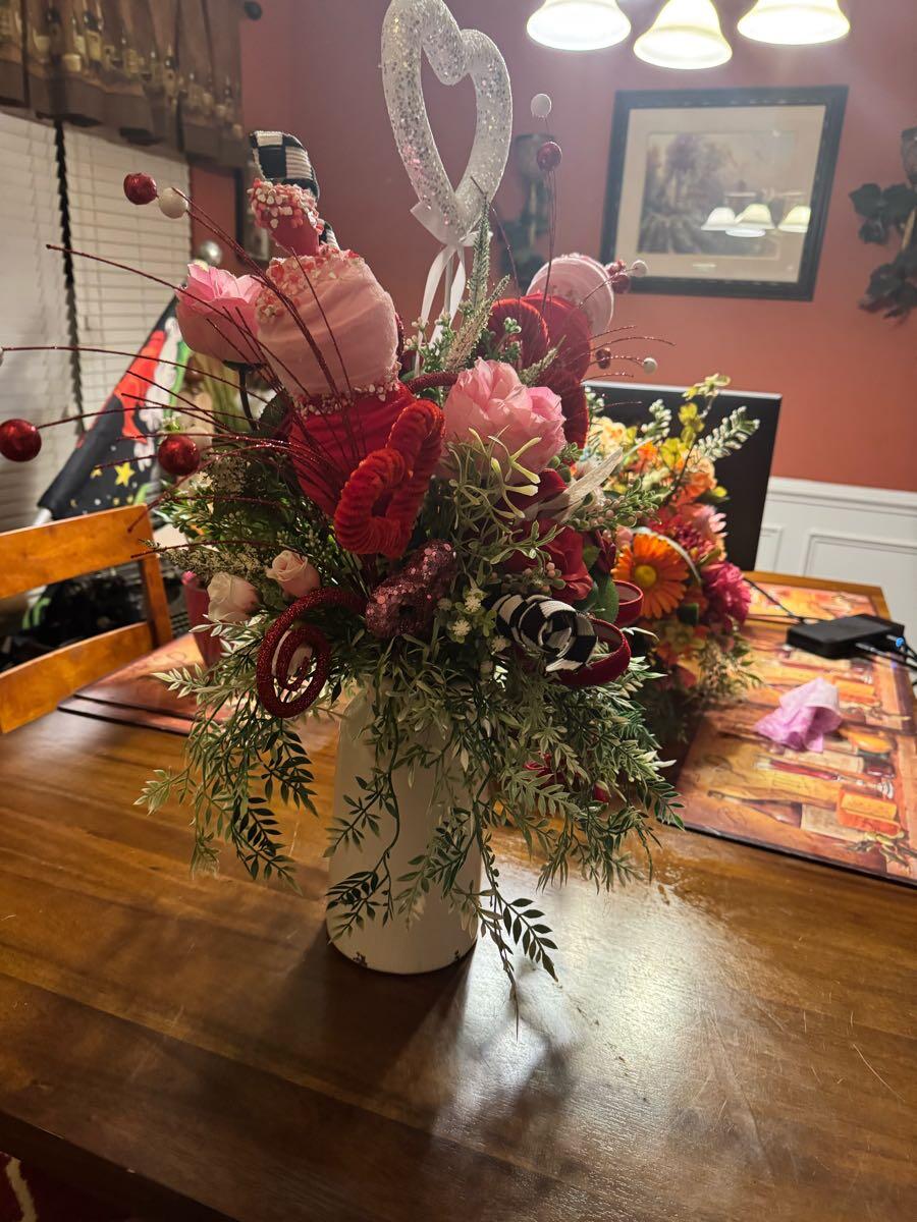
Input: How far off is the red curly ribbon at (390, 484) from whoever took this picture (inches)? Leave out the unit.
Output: 28.6
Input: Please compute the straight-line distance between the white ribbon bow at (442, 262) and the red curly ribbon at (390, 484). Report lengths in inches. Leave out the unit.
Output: 12.3
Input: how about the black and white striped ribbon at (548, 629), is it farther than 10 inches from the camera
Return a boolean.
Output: True
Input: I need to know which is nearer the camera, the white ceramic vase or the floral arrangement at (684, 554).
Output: white ceramic vase
